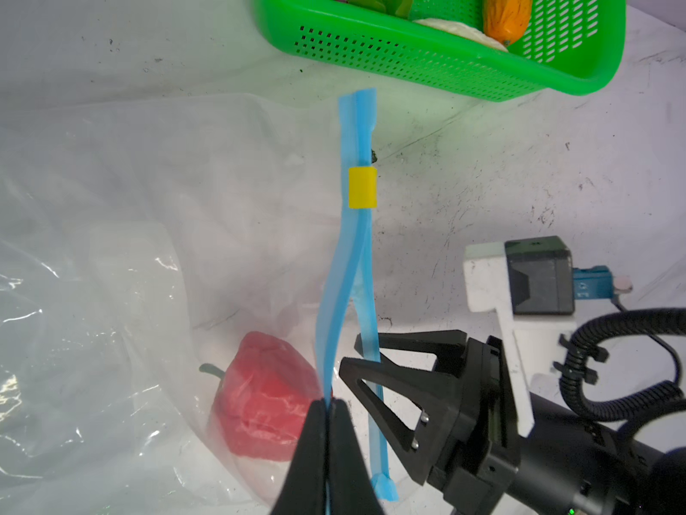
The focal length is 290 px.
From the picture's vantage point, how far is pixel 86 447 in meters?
0.21

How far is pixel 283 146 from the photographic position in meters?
0.27

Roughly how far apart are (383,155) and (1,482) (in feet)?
1.30

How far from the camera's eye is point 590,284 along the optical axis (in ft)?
0.47

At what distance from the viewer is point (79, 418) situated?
8.38 inches

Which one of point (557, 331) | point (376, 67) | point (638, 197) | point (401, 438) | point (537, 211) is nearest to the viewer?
point (557, 331)

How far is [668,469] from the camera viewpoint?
13.8 cm

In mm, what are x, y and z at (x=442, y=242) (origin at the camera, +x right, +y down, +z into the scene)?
(110, -16, 331)

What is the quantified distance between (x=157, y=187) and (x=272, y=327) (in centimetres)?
14.8

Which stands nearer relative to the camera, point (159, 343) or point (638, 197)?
point (159, 343)

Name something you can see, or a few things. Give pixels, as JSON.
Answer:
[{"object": "red pepper", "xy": [268, 401]}, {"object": "blue zipper", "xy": [359, 133]}]

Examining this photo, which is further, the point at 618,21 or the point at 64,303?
the point at 618,21

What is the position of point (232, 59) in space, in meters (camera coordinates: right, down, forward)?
(-0.101, -0.168, 0.256)

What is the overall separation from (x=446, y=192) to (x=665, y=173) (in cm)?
41.8

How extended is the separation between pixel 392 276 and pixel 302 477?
25.1 cm

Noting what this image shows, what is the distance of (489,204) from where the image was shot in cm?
35.6

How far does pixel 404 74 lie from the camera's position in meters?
0.29

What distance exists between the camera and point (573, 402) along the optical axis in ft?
0.54
